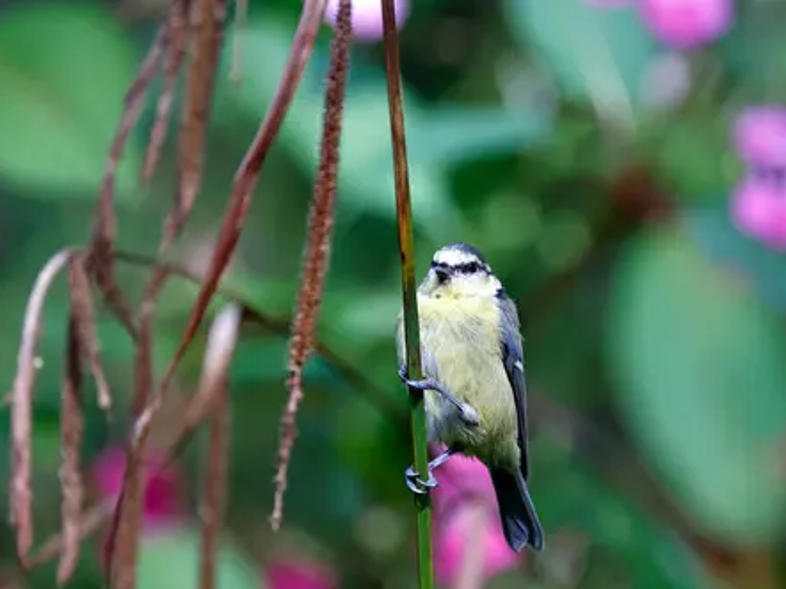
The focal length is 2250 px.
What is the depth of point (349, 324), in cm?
106.7
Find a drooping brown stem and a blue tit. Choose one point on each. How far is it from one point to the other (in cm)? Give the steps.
Drooping brown stem: pixel (25, 403), depth ≈ 72.3 cm
Blue tit: pixel (475, 383), depth ≈ 74.3 cm
Difference in the image plane ≈ 14.5 cm
Depth difference = 74.3 − 72.3 = 2.0 cm
Total distance = √(difference in the image plane² + depth difference²) = √(14.5² + 2.0²) = 14.6 cm
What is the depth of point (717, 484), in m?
1.087
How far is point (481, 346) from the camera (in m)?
0.743
